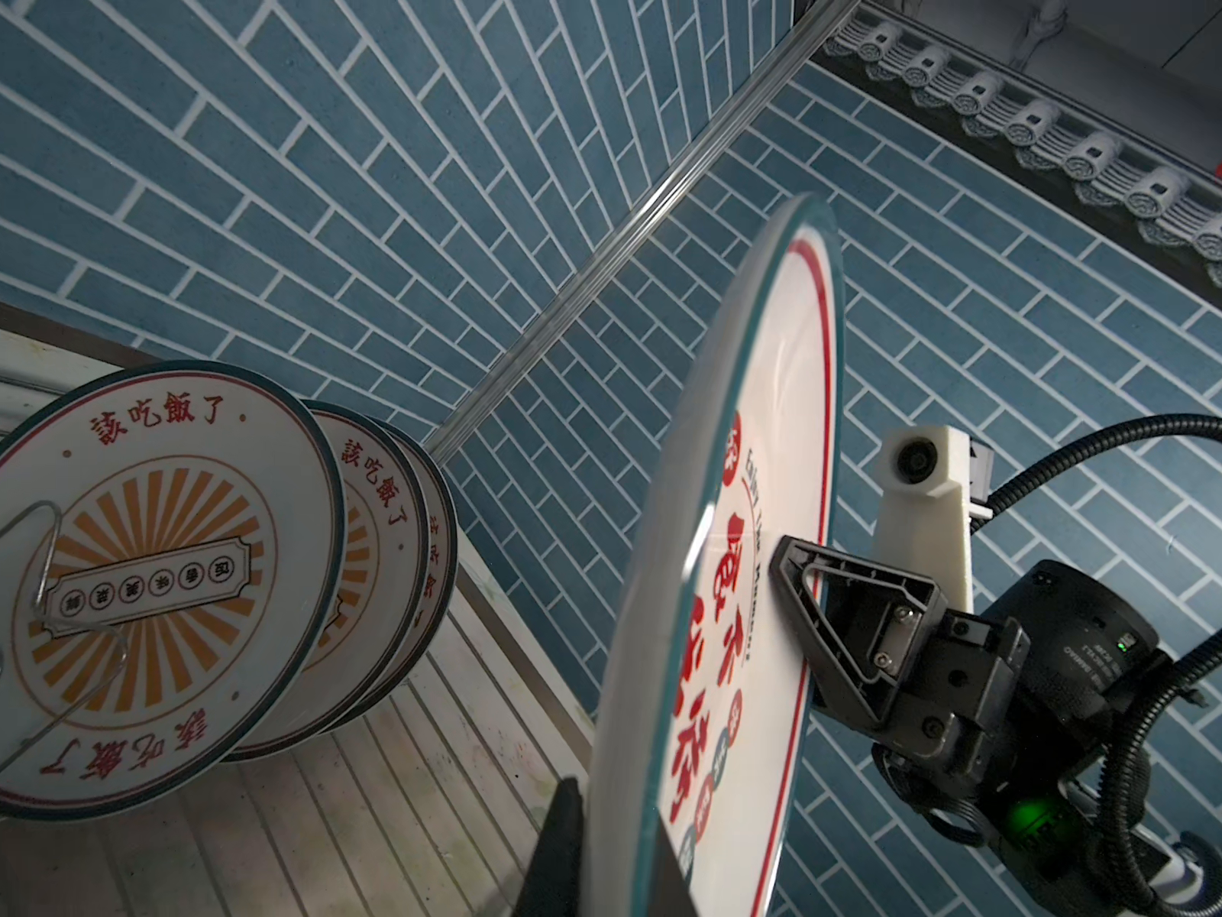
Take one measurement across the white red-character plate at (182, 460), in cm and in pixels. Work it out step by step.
Physical span ≈ 18.1 cm
Edges: (122, 372), (144, 800)
Span in pixels = sqrt((144 - 122)^2 + (800 - 372)^2) = 429 px
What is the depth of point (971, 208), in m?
0.674
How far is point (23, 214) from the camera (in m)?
0.388
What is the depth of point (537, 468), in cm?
83.9
